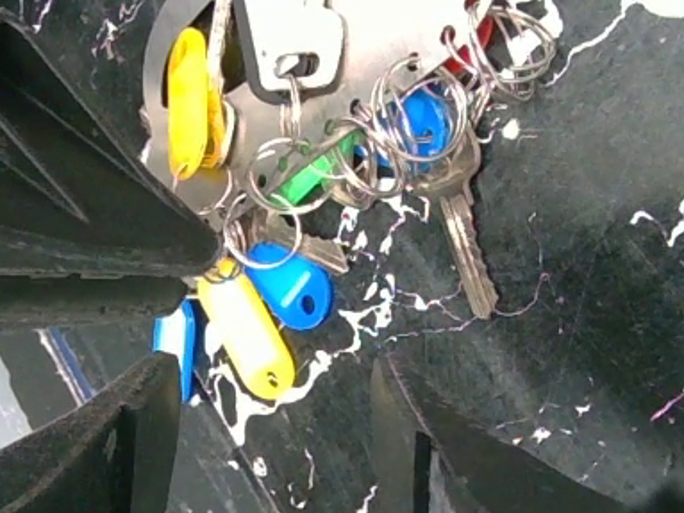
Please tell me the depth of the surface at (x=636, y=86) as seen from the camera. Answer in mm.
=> The depth is 161 millimeters.
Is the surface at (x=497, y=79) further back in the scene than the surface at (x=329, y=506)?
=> nope
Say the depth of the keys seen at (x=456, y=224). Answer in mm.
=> Looks like 191 millimeters.
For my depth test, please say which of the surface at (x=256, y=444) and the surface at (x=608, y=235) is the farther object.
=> The more distant is the surface at (x=256, y=444).
